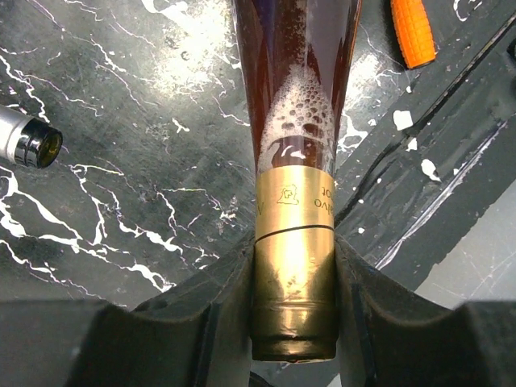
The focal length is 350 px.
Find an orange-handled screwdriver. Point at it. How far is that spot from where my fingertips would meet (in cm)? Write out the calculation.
Where the fingertips would meet: at (293, 238), depth ≈ 14.9 cm
Orange-handled screwdriver: at (411, 20), depth ≈ 28.3 cm
Ahead = object depth − fingertip depth = 28.3 − 14.9 = 13.4 cm
Right of the fingertips ≈ 9.4 cm
Down from the fingertips ≈ -16.2 cm
Total distance = √(ahead² + right² + down²) = √(13.4² + 9.4² + (-16.2)²) = 23.0 cm
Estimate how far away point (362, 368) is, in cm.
6.9
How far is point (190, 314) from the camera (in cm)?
6.1
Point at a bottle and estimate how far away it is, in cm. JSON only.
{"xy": [294, 32], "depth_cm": 13.2}
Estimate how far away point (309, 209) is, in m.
0.119
